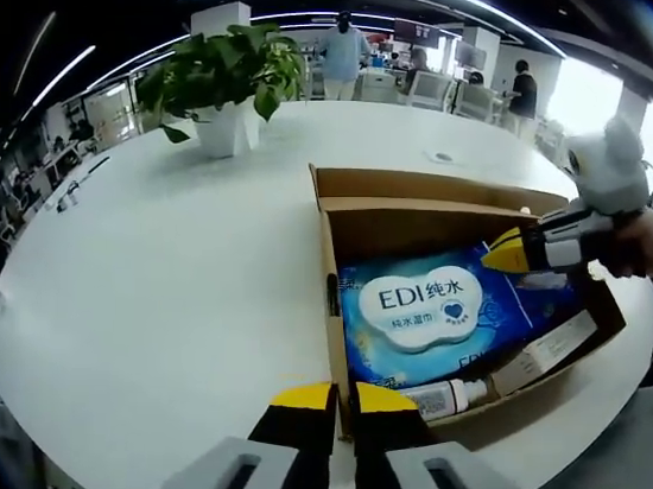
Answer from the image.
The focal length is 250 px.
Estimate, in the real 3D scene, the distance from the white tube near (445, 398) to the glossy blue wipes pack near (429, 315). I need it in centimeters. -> 6.9
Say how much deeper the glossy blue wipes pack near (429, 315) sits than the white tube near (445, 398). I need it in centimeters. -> 4.5
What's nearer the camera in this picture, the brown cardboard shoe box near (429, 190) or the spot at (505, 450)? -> spot at (505, 450)
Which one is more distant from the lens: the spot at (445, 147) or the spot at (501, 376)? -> spot at (445, 147)
